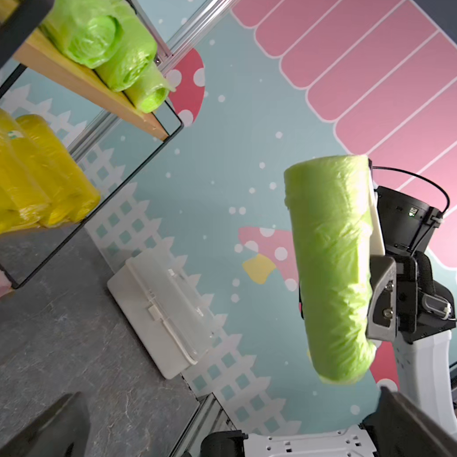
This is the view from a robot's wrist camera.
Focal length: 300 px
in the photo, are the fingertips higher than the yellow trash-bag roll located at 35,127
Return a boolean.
false
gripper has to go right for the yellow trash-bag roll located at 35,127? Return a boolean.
false
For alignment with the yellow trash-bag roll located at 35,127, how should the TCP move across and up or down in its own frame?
left by 24.4cm, up by 4.2cm
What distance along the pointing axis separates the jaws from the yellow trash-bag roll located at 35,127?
33.8cm
